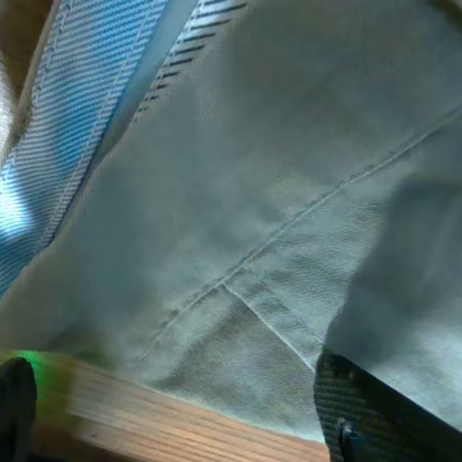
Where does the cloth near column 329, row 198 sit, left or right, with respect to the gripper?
From what I can see, right.
